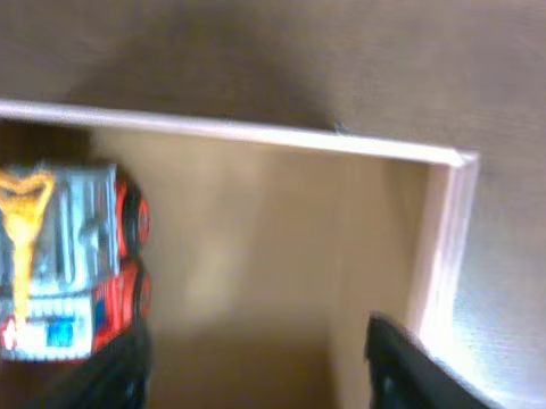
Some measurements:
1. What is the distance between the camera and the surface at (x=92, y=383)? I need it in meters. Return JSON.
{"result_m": 0.062}
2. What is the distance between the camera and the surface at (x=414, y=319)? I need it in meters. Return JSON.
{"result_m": 0.244}
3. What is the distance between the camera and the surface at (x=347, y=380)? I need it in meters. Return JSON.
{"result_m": 0.243}
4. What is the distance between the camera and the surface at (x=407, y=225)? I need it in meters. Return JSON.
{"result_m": 0.236}
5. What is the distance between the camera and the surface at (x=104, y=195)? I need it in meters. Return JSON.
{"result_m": 0.160}
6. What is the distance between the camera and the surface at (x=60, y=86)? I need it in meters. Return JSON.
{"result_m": 0.200}
